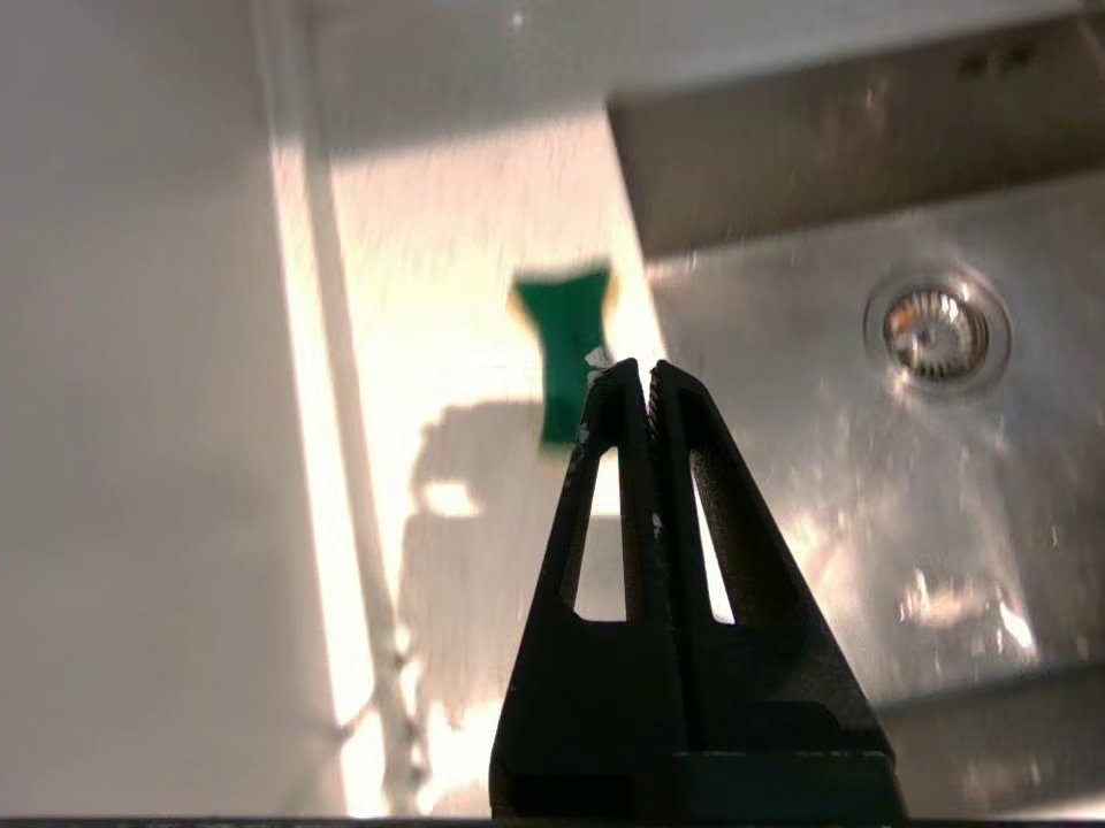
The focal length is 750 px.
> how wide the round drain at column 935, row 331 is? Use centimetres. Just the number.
11.6
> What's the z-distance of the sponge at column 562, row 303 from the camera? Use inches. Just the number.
15.0
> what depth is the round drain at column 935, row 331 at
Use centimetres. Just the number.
61.0
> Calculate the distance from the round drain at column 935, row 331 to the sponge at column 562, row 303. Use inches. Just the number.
14.8
